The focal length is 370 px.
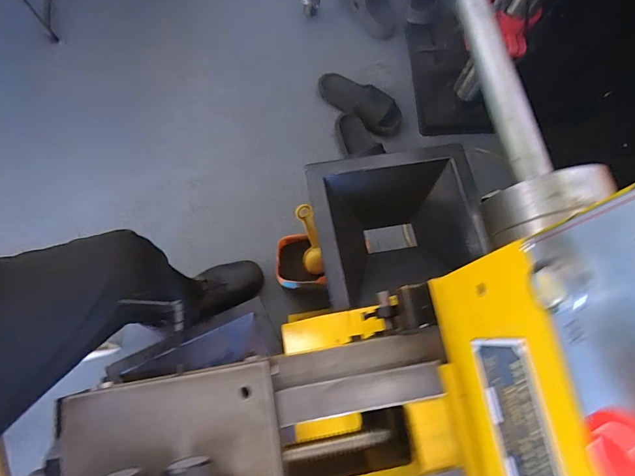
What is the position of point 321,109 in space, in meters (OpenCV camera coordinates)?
(0.012, -0.380, 1.091)

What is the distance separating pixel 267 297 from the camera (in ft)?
3.06

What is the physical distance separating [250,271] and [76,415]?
658mm

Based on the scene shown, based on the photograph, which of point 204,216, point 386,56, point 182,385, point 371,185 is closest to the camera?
point 182,385

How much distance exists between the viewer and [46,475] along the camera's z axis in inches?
11.18

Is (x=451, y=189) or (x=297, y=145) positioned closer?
(x=451, y=189)

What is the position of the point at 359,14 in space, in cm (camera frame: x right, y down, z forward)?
(13.0, -69.8, 114.9)

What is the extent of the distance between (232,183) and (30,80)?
2.601 feet

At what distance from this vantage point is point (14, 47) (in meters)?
1.18

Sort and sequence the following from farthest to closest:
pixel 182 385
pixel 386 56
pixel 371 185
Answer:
pixel 386 56 > pixel 371 185 > pixel 182 385

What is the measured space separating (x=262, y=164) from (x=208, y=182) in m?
0.16

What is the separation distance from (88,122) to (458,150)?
119.1cm

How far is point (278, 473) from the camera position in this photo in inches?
10.47

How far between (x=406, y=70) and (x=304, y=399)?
110.4 centimetres

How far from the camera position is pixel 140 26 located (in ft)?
4.12

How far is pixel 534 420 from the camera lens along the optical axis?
0.750 ft

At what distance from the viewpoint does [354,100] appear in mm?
1061

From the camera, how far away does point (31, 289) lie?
415mm

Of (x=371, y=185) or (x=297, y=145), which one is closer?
(x=371, y=185)

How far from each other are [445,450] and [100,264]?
1.415 ft

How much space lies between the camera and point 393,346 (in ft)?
1.07

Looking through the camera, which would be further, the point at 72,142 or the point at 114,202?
the point at 72,142

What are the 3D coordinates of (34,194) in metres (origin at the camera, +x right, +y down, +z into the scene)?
(-0.935, -0.144, 1.230)
